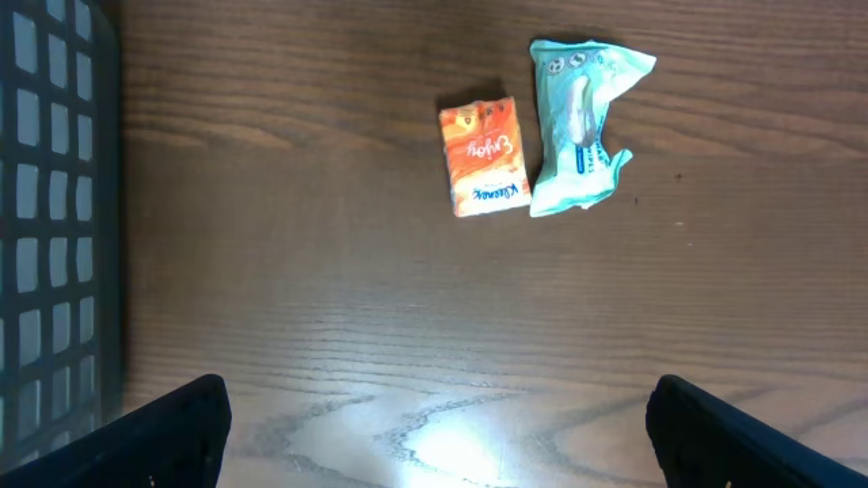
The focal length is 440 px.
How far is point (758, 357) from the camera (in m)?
0.339
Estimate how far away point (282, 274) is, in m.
0.320
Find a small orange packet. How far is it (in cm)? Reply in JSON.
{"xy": [478, 124], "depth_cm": 29.5}
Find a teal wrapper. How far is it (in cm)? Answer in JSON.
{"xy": [592, 69], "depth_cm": 28.4}
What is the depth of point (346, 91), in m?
0.319
